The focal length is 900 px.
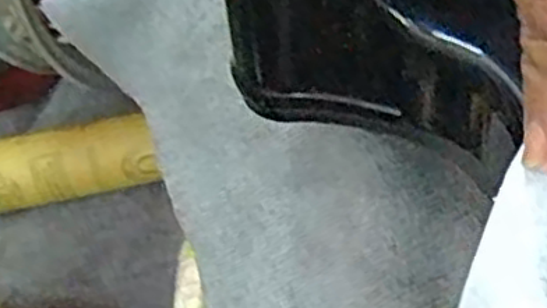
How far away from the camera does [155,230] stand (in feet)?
2.673

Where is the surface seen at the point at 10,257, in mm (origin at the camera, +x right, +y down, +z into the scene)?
(-233, 92, 823)

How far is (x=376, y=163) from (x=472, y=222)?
0.036 meters

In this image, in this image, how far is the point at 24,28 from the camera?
786 millimetres

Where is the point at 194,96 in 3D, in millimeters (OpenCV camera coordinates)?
(-28, -21, 329)

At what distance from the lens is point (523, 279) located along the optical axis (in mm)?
174

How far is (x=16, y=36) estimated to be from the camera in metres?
0.794

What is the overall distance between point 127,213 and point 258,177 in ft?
1.764

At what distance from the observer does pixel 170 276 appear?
785 mm

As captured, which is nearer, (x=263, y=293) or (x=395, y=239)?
(x=395, y=239)

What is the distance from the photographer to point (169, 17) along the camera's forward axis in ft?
1.081

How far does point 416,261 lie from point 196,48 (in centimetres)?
11.3

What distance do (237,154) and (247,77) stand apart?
76 mm

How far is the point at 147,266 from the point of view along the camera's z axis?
0.797 m

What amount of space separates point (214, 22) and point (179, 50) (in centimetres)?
2.0

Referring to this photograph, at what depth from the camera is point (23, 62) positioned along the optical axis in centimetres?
83.4

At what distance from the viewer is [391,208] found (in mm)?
277

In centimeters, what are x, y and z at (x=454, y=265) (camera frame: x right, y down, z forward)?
(5.6, 3.5, 27.5)

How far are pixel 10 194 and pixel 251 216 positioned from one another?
55.7cm
